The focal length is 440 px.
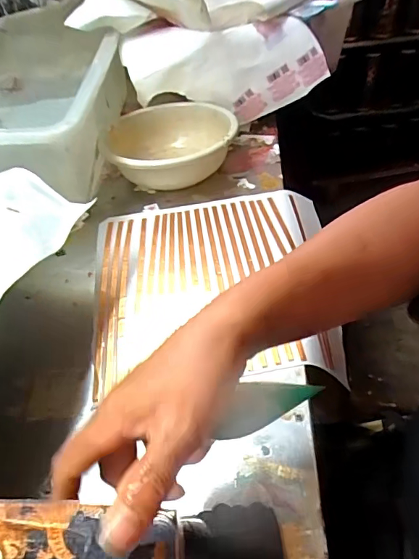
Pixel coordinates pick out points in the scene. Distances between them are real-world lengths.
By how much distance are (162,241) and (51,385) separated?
0.895 ft

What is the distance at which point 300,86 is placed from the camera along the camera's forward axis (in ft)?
2.21

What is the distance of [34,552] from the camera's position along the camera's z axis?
0.631 feet

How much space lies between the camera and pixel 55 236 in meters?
0.41

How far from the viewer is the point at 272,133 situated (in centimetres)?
71.2

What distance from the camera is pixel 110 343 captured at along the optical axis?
45.0 centimetres

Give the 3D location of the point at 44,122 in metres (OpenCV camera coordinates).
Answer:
(-0.238, -0.226, 0.638)

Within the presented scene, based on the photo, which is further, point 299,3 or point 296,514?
point 299,3

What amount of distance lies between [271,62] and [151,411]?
0.58 meters

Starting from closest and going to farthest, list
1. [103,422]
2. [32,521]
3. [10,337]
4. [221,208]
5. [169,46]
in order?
[32,521], [103,422], [10,337], [221,208], [169,46]

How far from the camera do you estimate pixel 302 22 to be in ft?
2.11

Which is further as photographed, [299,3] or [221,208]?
[299,3]

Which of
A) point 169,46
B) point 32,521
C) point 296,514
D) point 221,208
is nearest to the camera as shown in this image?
point 32,521

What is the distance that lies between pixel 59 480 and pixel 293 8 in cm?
70.3

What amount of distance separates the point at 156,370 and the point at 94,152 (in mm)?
458

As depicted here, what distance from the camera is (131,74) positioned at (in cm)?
66.1

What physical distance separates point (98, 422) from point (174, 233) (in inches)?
16.05

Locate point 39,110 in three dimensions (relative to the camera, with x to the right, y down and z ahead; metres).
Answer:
(-0.237, -0.235, 0.616)

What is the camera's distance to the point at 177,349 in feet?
0.81

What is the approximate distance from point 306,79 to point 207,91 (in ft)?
0.50

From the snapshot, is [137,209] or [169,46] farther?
[169,46]

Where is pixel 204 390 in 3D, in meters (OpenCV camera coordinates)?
(-0.003, 0.057, 0.225)

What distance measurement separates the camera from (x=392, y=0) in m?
1.15
